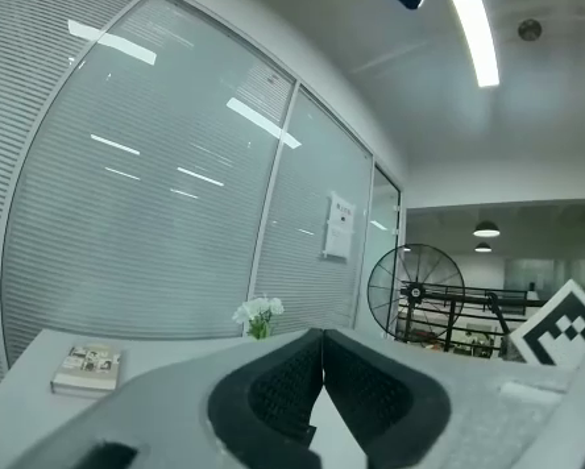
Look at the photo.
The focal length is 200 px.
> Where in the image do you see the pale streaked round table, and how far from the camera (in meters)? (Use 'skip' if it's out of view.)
skip
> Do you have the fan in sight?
Yes.
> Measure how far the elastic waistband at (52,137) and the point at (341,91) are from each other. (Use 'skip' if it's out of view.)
skip
